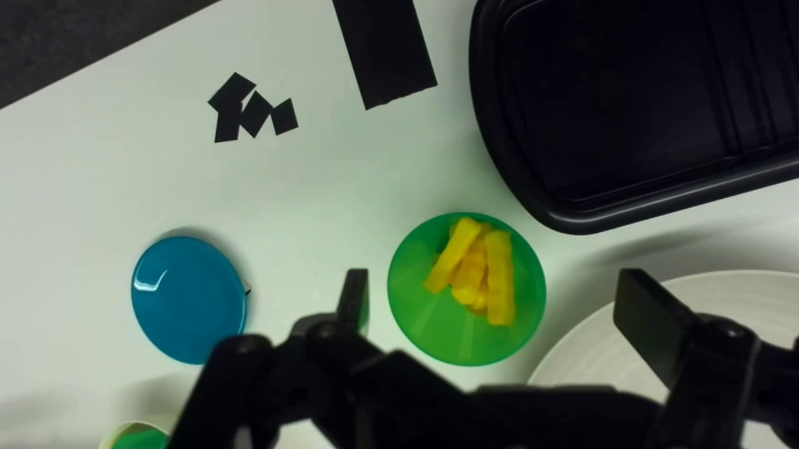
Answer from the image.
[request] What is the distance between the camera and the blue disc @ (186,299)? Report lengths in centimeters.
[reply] 34.4 centimeters
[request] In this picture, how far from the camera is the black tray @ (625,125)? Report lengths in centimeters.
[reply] 26.8 centimeters
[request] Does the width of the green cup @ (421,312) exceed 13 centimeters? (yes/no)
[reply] no
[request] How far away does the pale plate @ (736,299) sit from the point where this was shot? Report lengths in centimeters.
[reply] 25.3 centimeters
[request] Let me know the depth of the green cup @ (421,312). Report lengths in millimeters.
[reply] 250 millimeters
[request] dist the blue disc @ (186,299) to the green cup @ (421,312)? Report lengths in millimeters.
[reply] 196 millimeters
